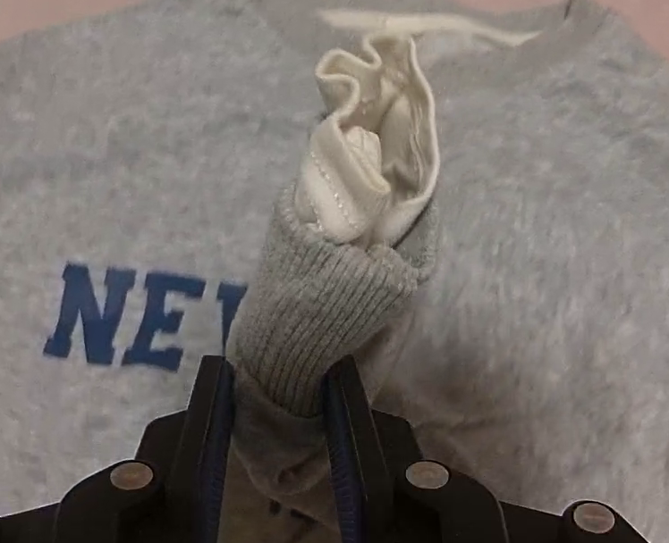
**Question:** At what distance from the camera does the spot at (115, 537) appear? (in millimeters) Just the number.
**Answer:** 65

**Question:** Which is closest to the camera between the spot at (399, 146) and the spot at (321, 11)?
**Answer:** spot at (399, 146)

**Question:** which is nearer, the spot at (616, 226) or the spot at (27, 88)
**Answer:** spot at (616, 226)

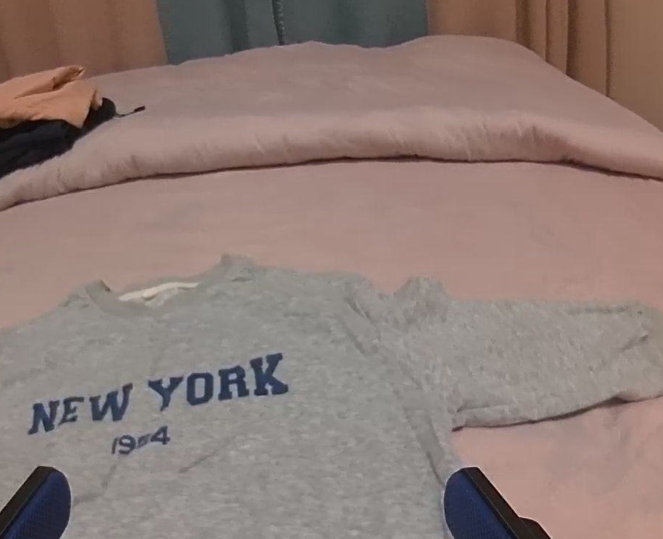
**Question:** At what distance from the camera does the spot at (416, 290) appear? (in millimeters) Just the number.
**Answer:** 373

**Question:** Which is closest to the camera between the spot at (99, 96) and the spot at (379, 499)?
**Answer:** spot at (379, 499)

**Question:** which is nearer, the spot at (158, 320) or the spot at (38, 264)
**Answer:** spot at (158, 320)

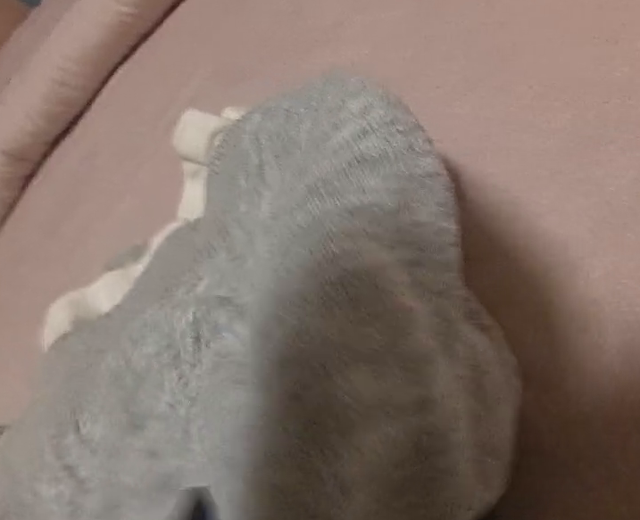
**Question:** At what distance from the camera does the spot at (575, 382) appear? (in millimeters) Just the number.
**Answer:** 99

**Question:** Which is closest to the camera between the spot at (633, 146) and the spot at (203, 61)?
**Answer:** spot at (633, 146)

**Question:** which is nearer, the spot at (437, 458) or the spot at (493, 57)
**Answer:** spot at (437, 458)

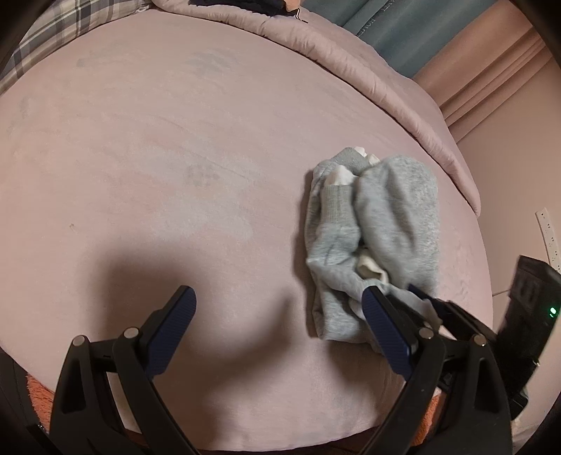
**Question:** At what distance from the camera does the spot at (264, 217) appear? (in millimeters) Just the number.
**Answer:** 196

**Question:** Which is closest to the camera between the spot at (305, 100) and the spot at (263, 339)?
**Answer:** spot at (263, 339)

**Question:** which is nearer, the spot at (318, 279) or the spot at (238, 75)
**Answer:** spot at (318, 279)

